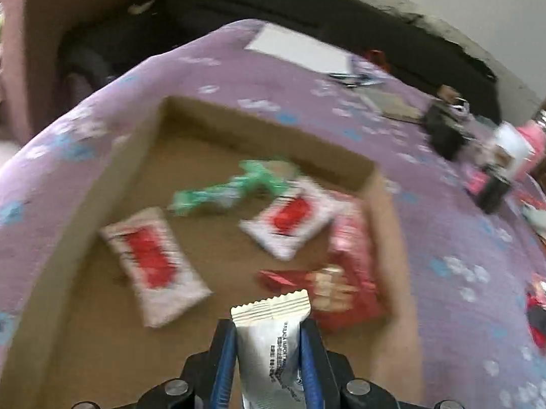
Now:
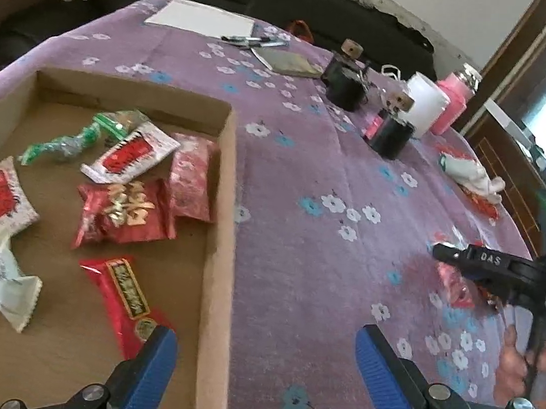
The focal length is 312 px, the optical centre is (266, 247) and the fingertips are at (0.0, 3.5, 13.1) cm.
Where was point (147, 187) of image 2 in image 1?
[342, 266]
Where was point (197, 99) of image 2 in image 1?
[342, 152]
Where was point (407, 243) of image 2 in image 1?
[507, 300]
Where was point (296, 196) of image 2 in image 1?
[428, 258]
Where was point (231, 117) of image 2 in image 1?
[378, 175]
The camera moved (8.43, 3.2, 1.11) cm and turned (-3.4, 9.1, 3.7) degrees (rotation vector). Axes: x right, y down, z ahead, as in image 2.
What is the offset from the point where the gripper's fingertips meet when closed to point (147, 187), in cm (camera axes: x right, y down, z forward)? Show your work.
Same point in image 1: (342, 266)
Lens distortion: small
Corrected for the turn = (342, 266) rotated by (3.4, -9.1, -3.7) degrees = (291, 244)
Parallax in x = 291 - 147 = 144 px
Pixels from centre = 291 - 266 = 25 px
Depth = (focal length * move right - pixels from centre * move ahead) / parallax = (312 * 8.43 - 25 * 1.11) / 144 = (2630.16 - 27.75) / 144 = 2602.41 / 144 = 18.1 cm
Right of the camera ~ -7.4 cm
Down from the camera ~ -3.7 cm
Offset = (right, down, depth) - fingertips = (-7.4, -3.7, 18.1) - (0.0, 3.5, 13.1) = (-7.4, -7.2, 5.0) cm
Between the fingers? no
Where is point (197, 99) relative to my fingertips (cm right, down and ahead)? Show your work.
Same point in image 1: (342, 152)
Lens distortion: too large to triangulate
Depth ~ 25.2 cm
Right of the camera ~ -6.1 cm
Down from the camera ~ -13.3 cm
Offset = (right, down, depth) - fingertips = (-6.1, -13.3, 25.2) - (0.0, 3.5, 13.1) = (-6.1, -16.8, 12.1) cm
Between the fingers? no
